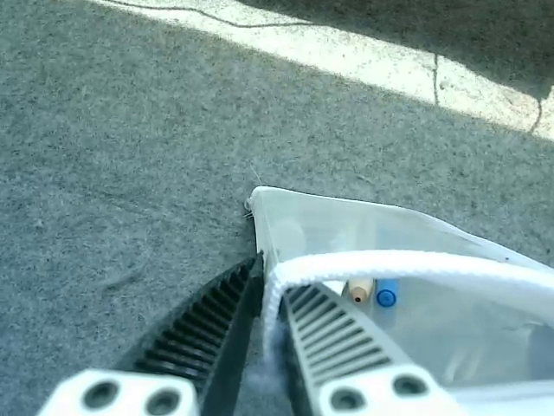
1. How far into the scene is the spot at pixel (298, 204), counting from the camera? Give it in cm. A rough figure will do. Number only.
30
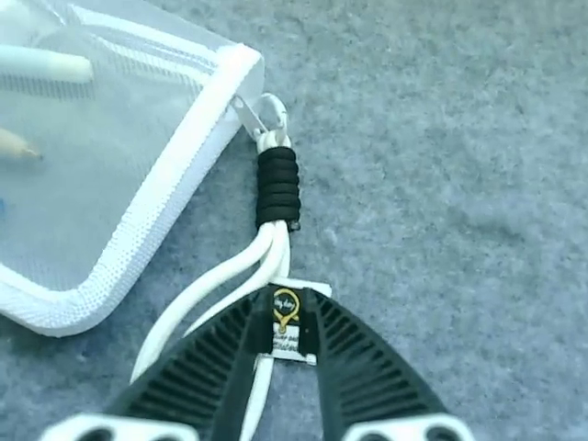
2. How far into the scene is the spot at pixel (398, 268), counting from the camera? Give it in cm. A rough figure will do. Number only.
16
